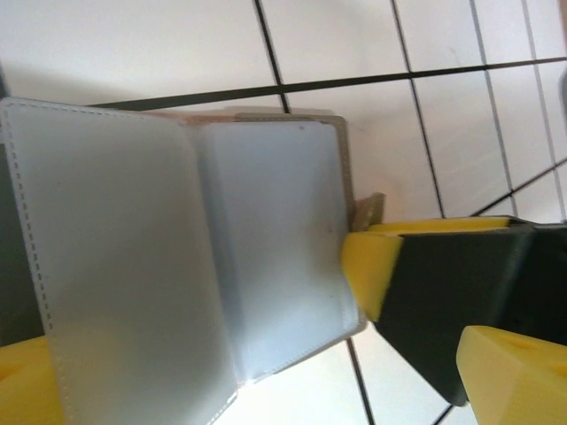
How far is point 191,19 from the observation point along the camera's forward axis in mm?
133

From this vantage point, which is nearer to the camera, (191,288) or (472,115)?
(191,288)

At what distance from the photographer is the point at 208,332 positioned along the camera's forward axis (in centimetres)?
11.0

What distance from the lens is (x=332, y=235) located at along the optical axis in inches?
6.09

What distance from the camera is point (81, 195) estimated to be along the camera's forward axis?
8.0cm

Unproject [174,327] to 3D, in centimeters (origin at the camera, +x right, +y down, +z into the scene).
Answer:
(-3.0, 3.2, 9.8)

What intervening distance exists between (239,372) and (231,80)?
4.45 inches

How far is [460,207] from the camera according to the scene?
0.232 metres

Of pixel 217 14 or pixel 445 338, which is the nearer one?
pixel 445 338

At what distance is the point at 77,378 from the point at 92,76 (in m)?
0.090

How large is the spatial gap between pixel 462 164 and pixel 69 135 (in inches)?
9.16

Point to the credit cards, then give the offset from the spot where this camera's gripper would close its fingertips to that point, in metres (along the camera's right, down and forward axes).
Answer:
(275, 239), offset (-0.004, -0.024, 0.043)

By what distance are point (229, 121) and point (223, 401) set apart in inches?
4.03

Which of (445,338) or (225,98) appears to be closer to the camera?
(445,338)

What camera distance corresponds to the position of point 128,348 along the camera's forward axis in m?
0.086

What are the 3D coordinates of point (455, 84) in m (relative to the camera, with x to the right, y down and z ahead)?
(0.119, -0.089, 0.239)

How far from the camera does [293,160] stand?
0.144 metres

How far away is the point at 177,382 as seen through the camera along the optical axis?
98mm
